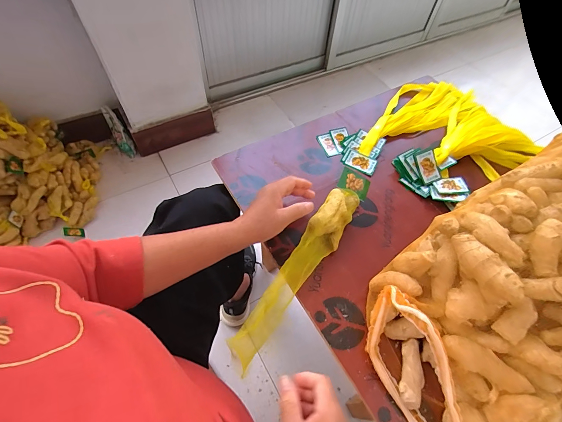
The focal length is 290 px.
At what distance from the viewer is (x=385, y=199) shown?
0.536 m

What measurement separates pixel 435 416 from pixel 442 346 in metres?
0.108

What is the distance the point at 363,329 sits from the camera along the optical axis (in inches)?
15.93

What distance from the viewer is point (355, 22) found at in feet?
4.943

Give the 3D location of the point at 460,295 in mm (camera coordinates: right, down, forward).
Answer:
(214, 100, 346)

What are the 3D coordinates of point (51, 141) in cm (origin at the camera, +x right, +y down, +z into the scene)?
(-83.0, -25.3, 104.7)

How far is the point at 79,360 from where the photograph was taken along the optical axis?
0.191 metres

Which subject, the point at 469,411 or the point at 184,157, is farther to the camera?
the point at 184,157

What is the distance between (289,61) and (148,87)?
711 millimetres

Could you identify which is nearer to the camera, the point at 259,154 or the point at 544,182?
the point at 544,182

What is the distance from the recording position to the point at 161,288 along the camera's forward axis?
0.387 meters

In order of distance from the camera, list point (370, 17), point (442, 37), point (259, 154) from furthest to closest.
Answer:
1. point (442, 37)
2. point (370, 17)
3. point (259, 154)

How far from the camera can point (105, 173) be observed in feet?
3.699

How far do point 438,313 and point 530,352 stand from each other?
9.2 centimetres

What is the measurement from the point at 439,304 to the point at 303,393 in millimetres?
204

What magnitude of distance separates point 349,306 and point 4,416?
1.205 ft

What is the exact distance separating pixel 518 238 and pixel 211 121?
1.108m

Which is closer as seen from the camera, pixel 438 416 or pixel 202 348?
pixel 438 416

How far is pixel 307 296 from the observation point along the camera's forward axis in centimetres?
42.7

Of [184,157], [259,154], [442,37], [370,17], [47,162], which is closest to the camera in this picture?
[259,154]

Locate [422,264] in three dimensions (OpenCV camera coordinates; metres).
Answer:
(0.178, 0.068, 0.366)

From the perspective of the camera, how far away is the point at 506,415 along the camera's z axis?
0.306m

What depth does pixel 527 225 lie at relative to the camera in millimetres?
352
